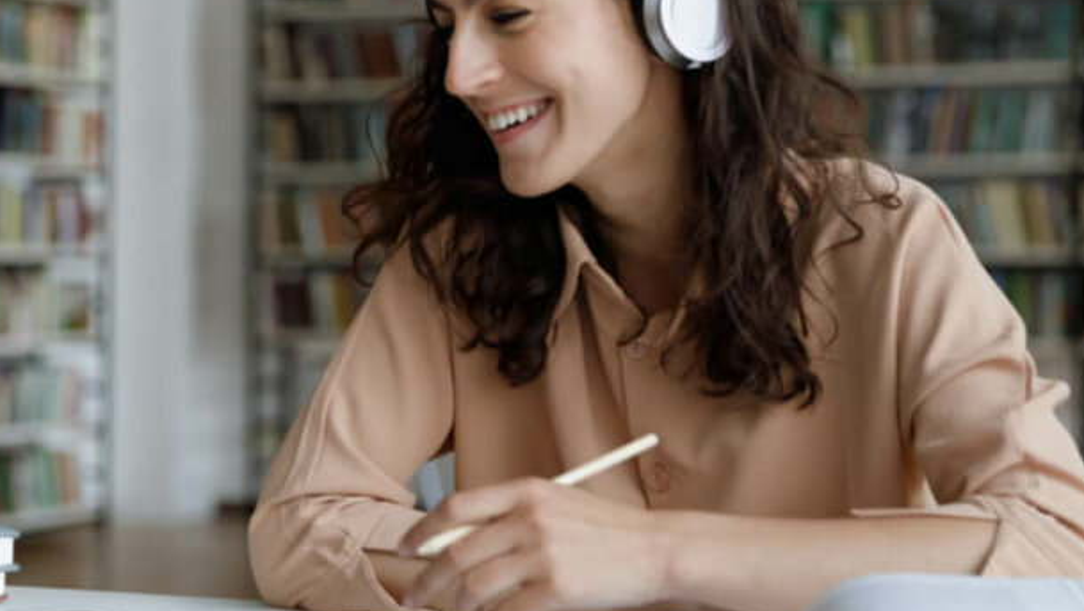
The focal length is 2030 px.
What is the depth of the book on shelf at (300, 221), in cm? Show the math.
Opposite edges: (257, 225), (353, 226)
Actual size: about 32.6 cm
Size in pixels = sqrt((353 - 257)^2 + (226 - 225)^2) = 96 px
Distance = focal length * actual size / size in pixels = 2030 * 32.6 / 96 = 689.4 cm
